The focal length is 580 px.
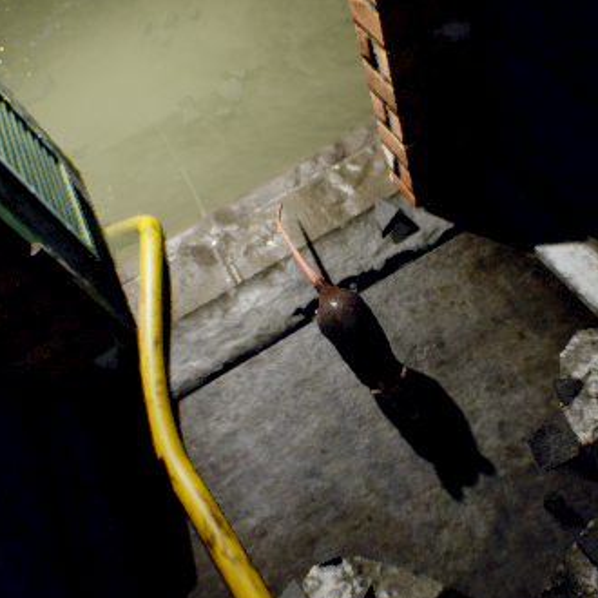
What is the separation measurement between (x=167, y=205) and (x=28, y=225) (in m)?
1.14

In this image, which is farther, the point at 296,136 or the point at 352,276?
the point at 296,136

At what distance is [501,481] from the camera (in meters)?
1.49

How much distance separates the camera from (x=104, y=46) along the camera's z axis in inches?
166

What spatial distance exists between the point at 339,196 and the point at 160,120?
1.82 meters

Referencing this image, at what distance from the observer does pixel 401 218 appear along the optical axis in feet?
6.70

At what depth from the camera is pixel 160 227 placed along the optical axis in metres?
2.39

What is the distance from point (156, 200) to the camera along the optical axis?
292 centimetres

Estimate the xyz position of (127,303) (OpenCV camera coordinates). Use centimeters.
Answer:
(-61, 3, 220)

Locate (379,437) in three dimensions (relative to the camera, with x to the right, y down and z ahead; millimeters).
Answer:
(243, 412, 1667)

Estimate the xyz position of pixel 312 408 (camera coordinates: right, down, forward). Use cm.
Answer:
(5, 34, 179)

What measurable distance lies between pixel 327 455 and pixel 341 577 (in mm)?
345

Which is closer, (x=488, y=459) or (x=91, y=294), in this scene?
(x=488, y=459)

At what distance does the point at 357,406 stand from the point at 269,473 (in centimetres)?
33

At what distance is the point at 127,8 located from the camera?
442 centimetres

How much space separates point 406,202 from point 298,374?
2.42 ft

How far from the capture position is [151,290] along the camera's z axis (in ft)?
6.92

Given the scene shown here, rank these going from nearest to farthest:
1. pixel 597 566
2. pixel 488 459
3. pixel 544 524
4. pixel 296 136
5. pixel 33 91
pixel 597 566, pixel 544 524, pixel 488 459, pixel 296 136, pixel 33 91

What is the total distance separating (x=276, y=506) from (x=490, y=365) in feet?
2.47

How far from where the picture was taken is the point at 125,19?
4.34m

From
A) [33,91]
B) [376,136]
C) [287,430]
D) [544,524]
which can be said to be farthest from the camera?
[33,91]

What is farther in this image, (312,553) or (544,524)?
(312,553)

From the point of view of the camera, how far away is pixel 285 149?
8.93 ft
